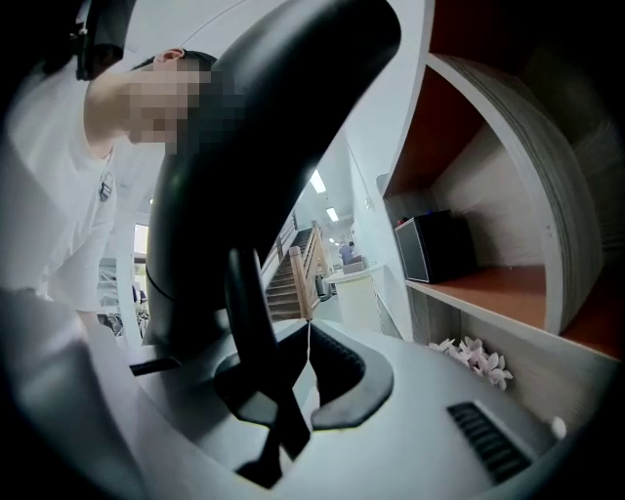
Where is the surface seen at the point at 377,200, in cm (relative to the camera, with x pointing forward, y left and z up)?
(110.2, -51.5, 38.0)

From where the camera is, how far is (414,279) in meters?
0.257

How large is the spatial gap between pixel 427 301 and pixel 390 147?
2.062 ft

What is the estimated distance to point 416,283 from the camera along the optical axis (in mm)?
243

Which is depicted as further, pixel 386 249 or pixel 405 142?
pixel 386 249

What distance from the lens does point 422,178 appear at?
0.250 meters

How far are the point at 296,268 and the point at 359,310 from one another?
5.237 ft

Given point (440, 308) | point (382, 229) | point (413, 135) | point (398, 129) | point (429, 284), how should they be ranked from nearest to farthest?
point (413, 135), point (429, 284), point (440, 308), point (398, 129), point (382, 229)

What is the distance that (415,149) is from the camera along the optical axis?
0.545 feet

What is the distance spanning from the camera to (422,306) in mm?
284

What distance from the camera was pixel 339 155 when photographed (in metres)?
2.063

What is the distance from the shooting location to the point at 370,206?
143.4 cm

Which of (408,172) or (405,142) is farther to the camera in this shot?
(408,172)

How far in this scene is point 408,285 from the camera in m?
0.284

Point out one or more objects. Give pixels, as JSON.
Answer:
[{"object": "thin black lamp strip", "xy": [256, 343]}, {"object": "stem", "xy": [473, 360]}]

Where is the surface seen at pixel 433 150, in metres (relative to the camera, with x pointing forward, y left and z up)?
(0.166, -0.185, 0.150)

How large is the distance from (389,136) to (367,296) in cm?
96.9

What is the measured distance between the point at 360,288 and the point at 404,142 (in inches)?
38.33
